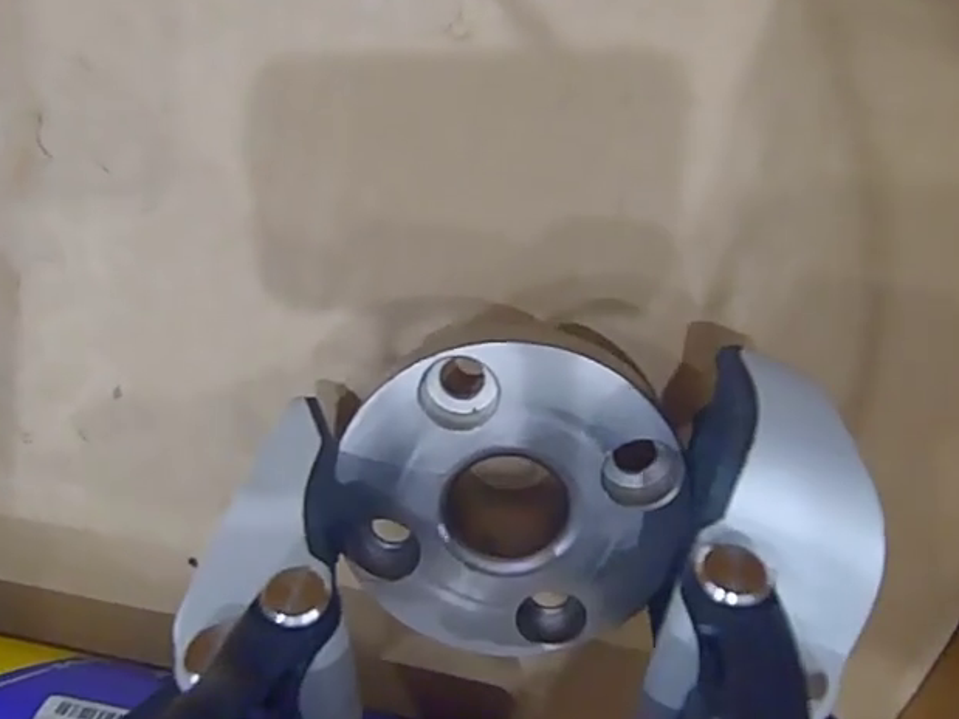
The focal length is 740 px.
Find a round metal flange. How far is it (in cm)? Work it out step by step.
Position in the image: (507, 509)
Opposite edges: (355, 509), (683, 482)
Apparent size = sqrt((683 - 355)^2 + (509 - 482)^2) = 329 px
Real size ≈ 4.7 cm
Depth = focal length * real size / apparent size = 740 * 4.7 / 329 = 10.6 cm
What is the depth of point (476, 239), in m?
0.121
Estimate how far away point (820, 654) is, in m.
0.080
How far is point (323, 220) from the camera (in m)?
0.121
